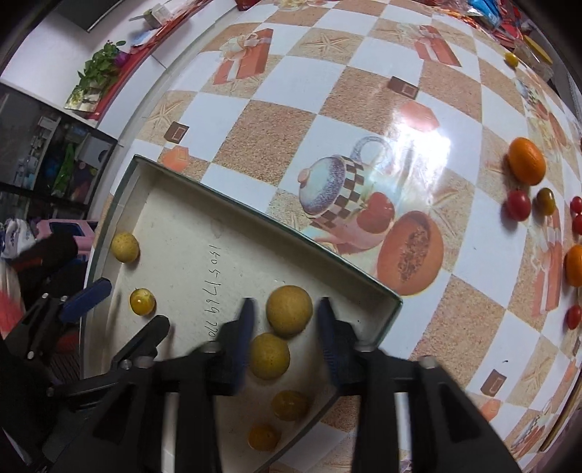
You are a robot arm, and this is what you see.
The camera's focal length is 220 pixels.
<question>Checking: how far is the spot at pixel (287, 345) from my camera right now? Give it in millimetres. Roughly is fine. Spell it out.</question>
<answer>one hundred thirty millimetres</answer>
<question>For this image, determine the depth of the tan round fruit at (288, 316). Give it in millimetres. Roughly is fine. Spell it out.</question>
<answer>one hundred ten millimetres</answer>
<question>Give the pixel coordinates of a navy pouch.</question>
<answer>no navy pouch visible</answer>
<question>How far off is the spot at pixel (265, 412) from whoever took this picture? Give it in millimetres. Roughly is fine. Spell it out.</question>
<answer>one hundred twenty-nine millimetres</answer>
